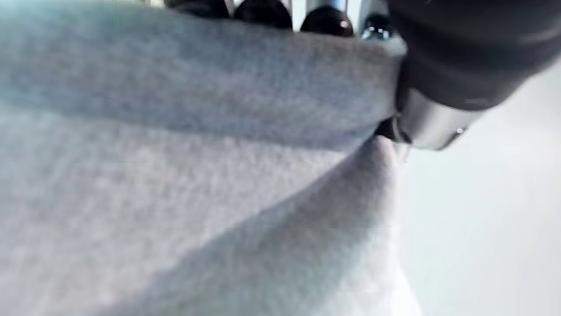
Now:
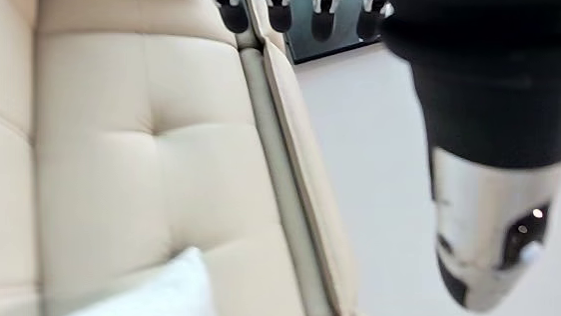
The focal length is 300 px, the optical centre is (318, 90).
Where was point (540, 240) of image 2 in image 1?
on the gripper
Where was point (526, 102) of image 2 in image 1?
on the gripper
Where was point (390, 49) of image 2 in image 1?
on the gripper
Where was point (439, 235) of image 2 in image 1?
on the gripper
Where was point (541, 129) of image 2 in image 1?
on the gripper
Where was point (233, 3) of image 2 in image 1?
on the gripper
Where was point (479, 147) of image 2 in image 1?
on the gripper
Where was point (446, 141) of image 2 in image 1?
on the gripper
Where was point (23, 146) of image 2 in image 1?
out of view
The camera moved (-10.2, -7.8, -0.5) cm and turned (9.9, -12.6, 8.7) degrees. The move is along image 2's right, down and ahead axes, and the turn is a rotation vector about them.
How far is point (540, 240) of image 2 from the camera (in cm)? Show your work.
Match in image 1: it moves with the camera, so can't triangulate
Depth ≈ 6.8 cm
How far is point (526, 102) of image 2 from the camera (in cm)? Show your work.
Match in image 1: it moves with the camera, so can't triangulate
Depth ≈ 5.2 cm
